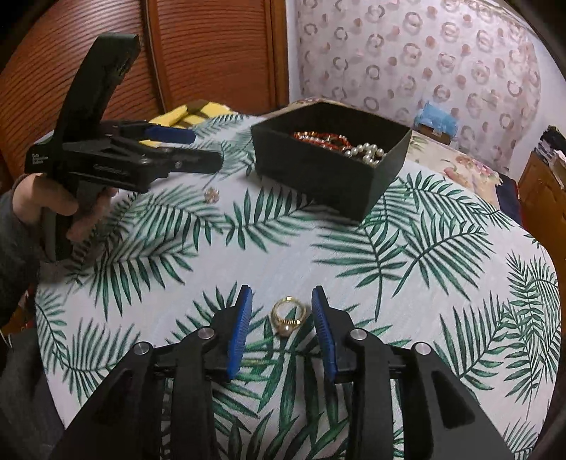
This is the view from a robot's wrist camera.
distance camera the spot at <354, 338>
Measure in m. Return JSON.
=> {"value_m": 0.074}
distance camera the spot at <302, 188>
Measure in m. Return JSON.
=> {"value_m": 0.201}
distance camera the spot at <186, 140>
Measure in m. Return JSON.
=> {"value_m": 0.217}
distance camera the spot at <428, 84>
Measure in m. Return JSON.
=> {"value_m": 1.159}
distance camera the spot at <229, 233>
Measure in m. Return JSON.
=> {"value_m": 0.180}
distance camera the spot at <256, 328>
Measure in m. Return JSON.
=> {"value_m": 0.127}
